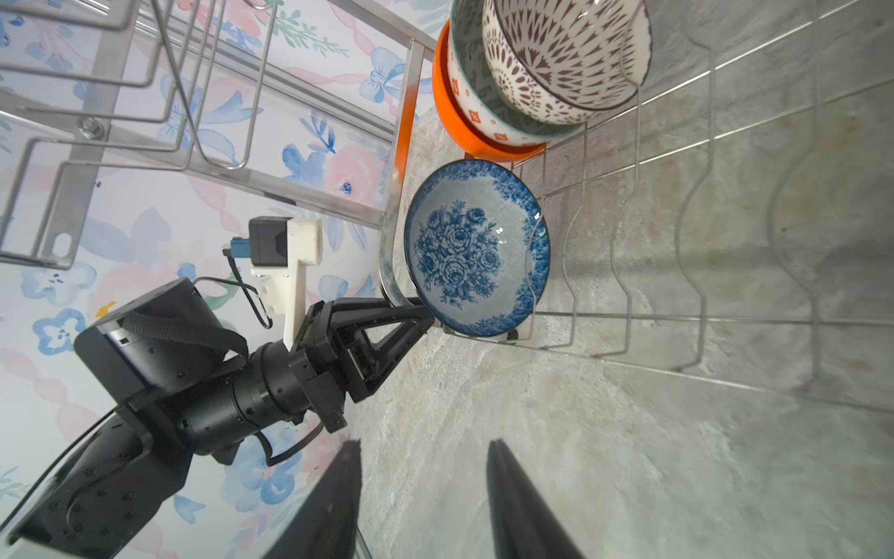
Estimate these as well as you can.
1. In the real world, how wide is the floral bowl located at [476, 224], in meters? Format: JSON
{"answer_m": 0.113}
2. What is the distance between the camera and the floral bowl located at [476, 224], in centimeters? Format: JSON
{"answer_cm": 25.5}
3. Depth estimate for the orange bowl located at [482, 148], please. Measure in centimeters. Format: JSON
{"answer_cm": 23.3}
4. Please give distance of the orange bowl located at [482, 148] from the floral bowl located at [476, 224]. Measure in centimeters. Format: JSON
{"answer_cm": 5.4}
